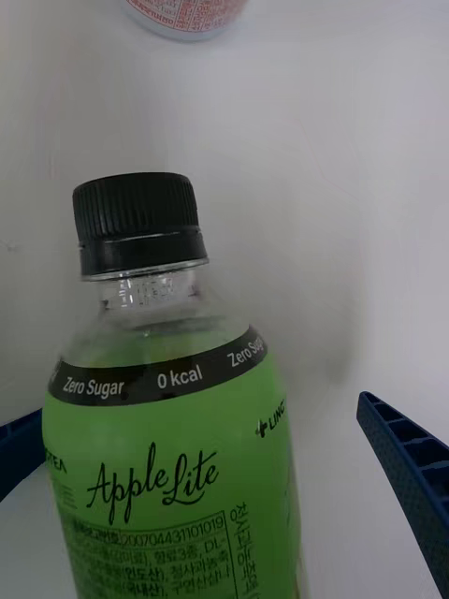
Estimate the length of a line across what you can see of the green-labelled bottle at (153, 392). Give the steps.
Real size ≈ 5.6 cm
Edge pixels: (44, 406), (279, 378)
Size in pixels = √((279 - 44)² + (406 - 378)²) = 237 px
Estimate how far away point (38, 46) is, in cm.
11.2
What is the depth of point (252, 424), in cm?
7.8
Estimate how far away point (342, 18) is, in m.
0.143
